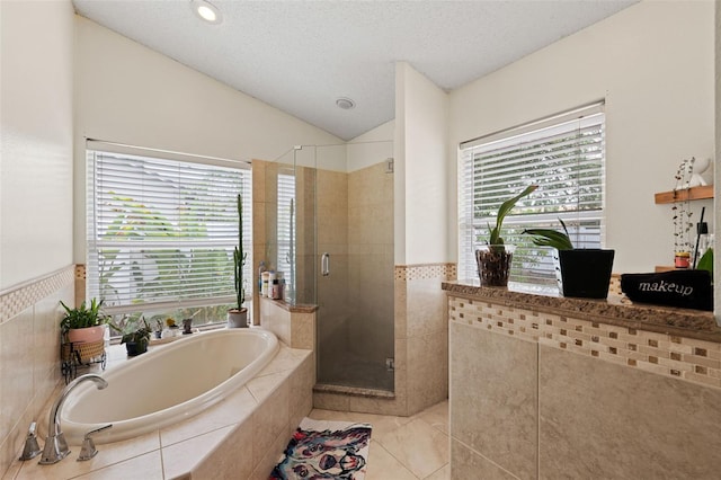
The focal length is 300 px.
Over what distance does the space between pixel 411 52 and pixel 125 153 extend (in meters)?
2.20

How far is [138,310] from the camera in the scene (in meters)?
2.33

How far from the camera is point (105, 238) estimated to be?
2.21 m

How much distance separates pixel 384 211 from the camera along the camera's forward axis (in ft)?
7.82

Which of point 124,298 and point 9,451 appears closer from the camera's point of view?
point 9,451

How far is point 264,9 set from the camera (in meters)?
1.76

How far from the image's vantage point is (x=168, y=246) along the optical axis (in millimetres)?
2443

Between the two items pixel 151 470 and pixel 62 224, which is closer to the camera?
pixel 151 470

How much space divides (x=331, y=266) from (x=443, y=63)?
175cm

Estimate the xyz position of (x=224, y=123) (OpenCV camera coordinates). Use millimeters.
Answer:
(-1191, -1023, 2637)

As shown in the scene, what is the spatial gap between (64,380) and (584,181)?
3.20m

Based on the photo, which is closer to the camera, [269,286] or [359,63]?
[359,63]

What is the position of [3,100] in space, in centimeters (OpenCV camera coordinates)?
(-127, -50, 107)

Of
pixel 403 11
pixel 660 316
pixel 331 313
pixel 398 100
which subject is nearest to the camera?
pixel 660 316

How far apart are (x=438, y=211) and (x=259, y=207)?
5.33 ft

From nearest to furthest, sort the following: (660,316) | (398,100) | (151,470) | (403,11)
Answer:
(660,316) < (151,470) < (403,11) < (398,100)

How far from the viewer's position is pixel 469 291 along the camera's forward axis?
84cm

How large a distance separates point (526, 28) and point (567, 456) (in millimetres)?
2102

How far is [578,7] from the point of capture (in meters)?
1.59

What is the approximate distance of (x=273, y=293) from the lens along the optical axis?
256 centimetres

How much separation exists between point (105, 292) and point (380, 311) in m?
2.06

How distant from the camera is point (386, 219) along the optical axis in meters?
2.35

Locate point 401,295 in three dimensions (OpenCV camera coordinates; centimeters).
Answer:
(30, 40, 217)
